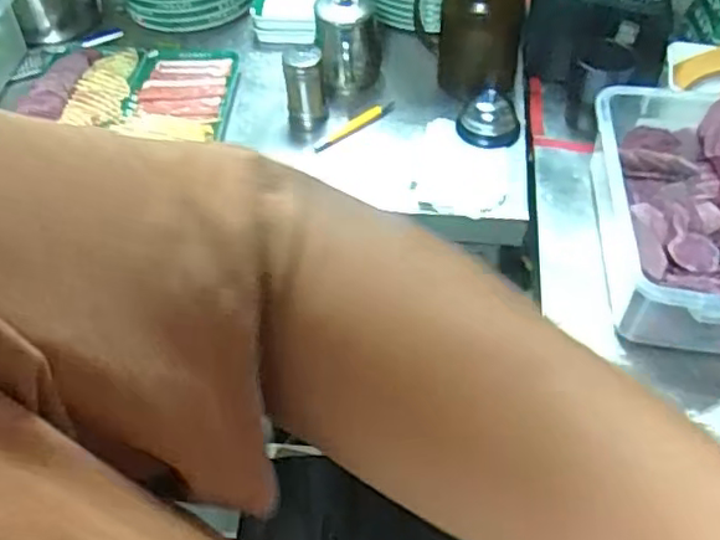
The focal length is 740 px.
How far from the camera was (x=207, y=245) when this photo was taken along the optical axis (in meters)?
0.238

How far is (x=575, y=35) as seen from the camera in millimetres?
1005

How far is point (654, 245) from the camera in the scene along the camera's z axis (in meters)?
0.768

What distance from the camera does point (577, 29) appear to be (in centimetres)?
99.8

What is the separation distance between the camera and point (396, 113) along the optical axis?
0.993 metres

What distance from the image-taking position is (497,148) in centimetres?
94.9

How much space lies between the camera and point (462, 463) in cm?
23.0

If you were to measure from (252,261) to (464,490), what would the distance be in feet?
0.330

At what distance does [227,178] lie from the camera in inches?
10.66

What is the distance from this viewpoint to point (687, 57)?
39.70 inches

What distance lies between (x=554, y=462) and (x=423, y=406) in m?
0.043

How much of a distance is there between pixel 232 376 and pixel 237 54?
936 millimetres

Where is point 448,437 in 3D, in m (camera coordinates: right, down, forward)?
(0.027, 0.051, 0.231)

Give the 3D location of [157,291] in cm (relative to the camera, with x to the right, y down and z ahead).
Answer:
(-6.2, 0.6, 22.4)

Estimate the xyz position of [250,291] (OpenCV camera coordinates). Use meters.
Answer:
(-0.037, 0.006, 0.245)
